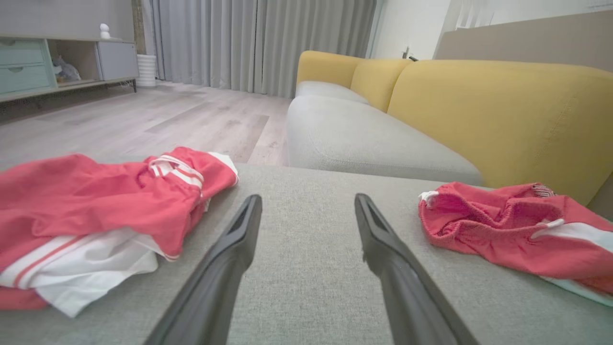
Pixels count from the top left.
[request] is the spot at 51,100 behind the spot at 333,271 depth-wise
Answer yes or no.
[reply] Yes.
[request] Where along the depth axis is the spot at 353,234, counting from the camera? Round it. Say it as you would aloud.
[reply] One foot.
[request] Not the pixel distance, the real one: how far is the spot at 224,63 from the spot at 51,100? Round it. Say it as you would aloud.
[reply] Seven feet.
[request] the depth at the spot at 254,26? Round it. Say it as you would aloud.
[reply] Ten feet.
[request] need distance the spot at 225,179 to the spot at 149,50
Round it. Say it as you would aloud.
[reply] Twelve feet.
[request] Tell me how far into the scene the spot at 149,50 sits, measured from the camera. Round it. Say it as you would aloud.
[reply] Ten feet.
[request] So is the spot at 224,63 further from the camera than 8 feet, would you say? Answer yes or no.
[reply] Yes.
